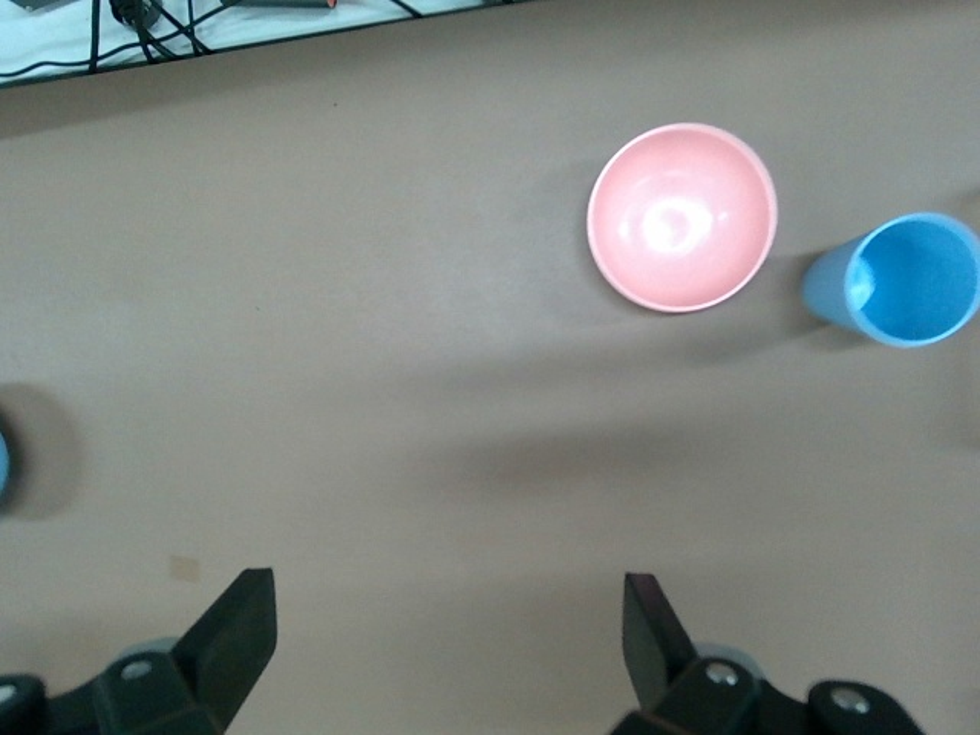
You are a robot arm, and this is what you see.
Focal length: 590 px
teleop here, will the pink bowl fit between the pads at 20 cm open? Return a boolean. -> true
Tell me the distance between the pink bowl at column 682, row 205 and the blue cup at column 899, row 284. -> 17.2 cm
